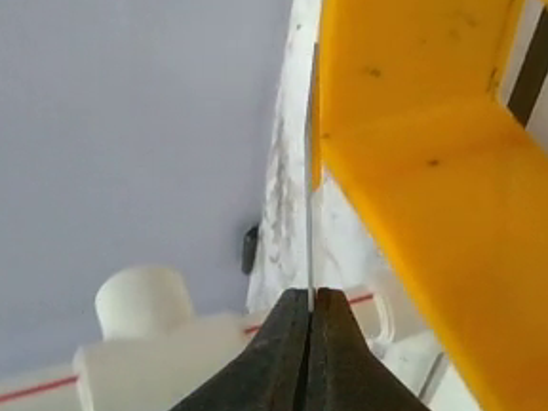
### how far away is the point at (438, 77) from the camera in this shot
The point at (438, 77) sits about 265 millimetres away.

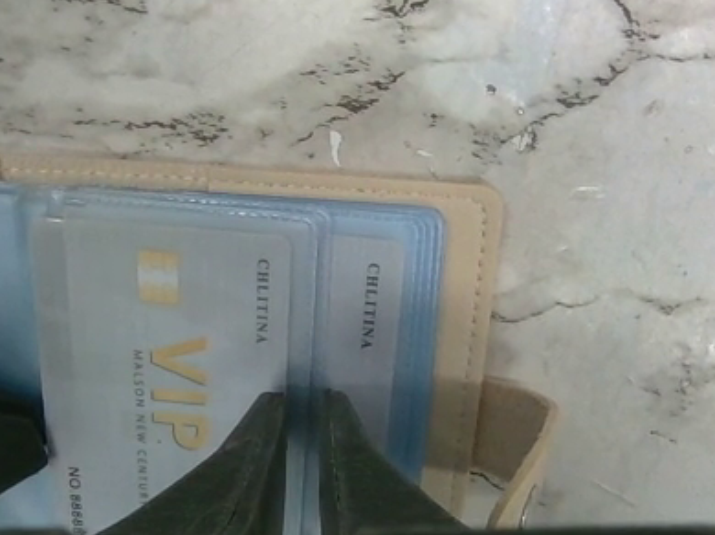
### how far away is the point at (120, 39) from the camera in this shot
The point at (120, 39) sits about 141 millimetres away.

